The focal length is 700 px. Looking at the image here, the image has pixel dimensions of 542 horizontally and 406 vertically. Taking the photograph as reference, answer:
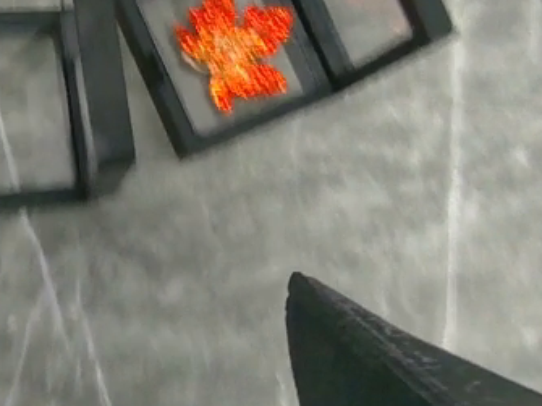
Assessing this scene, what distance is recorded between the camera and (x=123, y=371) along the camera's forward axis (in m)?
0.238

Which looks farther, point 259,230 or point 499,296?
point 499,296

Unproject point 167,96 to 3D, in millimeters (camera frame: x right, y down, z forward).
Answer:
(-38, -39, 251)

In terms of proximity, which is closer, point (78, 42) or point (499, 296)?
point (78, 42)

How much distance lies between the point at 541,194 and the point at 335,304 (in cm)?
24.4

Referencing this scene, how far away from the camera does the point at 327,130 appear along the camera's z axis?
0.293 m

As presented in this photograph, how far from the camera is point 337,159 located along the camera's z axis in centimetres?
29.3

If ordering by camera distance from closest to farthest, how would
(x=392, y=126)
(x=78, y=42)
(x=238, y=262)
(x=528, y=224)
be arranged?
(x=78, y=42) < (x=238, y=262) < (x=392, y=126) < (x=528, y=224)

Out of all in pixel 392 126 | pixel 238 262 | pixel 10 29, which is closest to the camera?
pixel 10 29

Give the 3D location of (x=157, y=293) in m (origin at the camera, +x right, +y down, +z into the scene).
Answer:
(-0.041, 0.032, 0.248)

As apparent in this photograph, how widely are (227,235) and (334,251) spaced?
0.151 ft

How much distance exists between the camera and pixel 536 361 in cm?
32.6

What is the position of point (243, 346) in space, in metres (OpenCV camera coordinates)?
(-0.011, 0.053, 0.261)

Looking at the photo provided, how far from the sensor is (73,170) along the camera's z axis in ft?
0.785

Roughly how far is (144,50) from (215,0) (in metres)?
0.033

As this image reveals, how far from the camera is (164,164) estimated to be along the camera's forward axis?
257mm

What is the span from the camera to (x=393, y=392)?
0.303ft

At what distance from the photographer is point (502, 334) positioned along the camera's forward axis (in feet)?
1.049

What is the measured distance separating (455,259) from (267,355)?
96 millimetres

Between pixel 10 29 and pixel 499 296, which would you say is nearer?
pixel 10 29

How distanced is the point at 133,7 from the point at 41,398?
14.2 cm

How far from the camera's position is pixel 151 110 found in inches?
10.11

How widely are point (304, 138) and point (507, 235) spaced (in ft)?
0.341
